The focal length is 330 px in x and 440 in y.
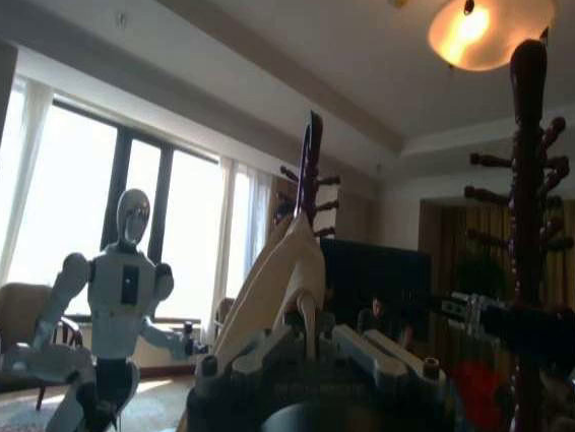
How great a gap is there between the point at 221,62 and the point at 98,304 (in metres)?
1.984

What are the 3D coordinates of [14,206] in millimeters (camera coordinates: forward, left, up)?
(3338, 2744, 68)

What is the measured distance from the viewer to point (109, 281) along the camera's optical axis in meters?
1.567

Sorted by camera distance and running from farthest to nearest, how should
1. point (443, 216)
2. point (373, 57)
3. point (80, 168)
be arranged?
point (443, 216)
point (80, 168)
point (373, 57)

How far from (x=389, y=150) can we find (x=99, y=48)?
3324 mm

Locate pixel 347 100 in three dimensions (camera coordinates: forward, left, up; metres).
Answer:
(3.602, -0.665, 0.952)

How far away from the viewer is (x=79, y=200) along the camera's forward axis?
394.8cm

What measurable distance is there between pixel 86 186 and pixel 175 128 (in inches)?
49.45

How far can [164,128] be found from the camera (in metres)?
3.874

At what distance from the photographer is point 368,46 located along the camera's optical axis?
2.742 m

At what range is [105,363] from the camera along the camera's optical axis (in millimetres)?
1581

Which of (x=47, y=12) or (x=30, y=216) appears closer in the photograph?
(x=47, y=12)

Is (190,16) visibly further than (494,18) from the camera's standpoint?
Yes

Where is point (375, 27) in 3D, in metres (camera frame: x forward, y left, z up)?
(2.525, -0.681, 1.090)

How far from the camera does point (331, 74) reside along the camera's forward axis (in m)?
3.193

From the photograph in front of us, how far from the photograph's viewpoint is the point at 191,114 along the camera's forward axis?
354.2 centimetres

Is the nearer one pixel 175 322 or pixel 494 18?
pixel 494 18

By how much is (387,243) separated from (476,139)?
214.1 cm

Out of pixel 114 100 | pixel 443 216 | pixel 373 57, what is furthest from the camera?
pixel 443 216

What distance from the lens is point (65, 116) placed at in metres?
3.893

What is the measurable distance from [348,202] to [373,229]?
0.654 metres

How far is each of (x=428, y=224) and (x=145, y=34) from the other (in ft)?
14.626

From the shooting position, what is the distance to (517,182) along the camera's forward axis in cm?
86.7
